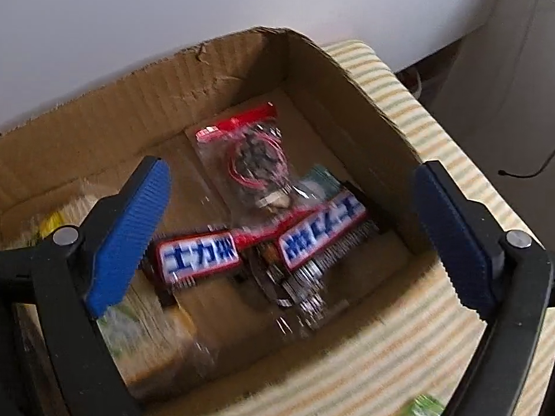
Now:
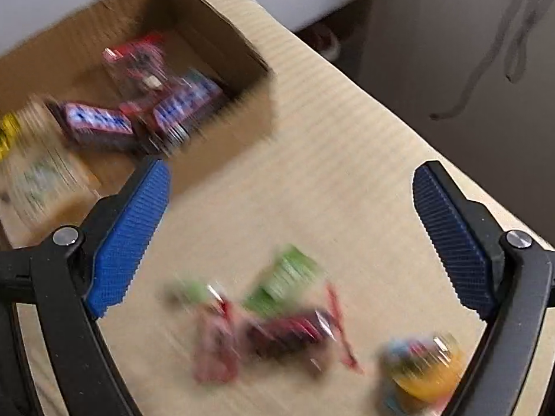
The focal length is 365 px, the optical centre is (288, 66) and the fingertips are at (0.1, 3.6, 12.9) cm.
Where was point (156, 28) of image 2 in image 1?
[263, 91]
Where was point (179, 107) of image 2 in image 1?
[314, 238]
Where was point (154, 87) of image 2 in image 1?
[278, 205]
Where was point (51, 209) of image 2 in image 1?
[133, 368]
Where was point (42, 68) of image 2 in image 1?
[98, 134]
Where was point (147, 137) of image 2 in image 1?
[263, 269]
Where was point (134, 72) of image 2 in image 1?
[247, 177]
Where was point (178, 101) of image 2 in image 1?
[313, 230]
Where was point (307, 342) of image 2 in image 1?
out of view
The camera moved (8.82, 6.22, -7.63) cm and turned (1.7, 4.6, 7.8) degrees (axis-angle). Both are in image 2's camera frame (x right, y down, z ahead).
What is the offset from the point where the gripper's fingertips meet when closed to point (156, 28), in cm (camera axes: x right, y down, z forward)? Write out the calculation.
Same point in image 1: (263, 91)
Lens distortion: too large to triangulate
Depth by eye ≈ 32.8 cm
Right of the camera ≈ -12.5 cm
Down from the camera ≈ -3.6 cm
From the fingertips = (right, down, depth) − fingertips = (-12.5, -3.6, 32.8) − (0.1, 3.6, 12.9) = (-12.6, -7.2, 19.9) cm
Between the fingers? no
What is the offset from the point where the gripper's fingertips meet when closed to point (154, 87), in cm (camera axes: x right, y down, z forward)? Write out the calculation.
Same point in image 1: (278, 205)
Lens distortion: small
With the camera's turn undone = (278, 205) rotated by (-1.7, -4.6, -7.8) degrees = (268, 220)
Parallax in y = 220 − 87 = 133 px
Pixels from centre = 220 − 66 = 154 px
Depth = (focal length × move down − pixels from centre × move ahead) ÷ parallax = (365 × 6.22 − 154 × (-7.63)) ÷ 133 = (2270.3 − (-1175.02)) ÷ 133 = 3445.32 ÷ 133 = 25.9 cm
Right of the camera ≈ -10.0 cm
Down from the camera ≈ 1.6 cm
From the fingertips = (right, down, depth) − fingertips = (-10.0, 1.6, 25.9) − (0.1, 3.6, 12.9) = (-10.1, -2.0, 13.0) cm
Between the fingers? no
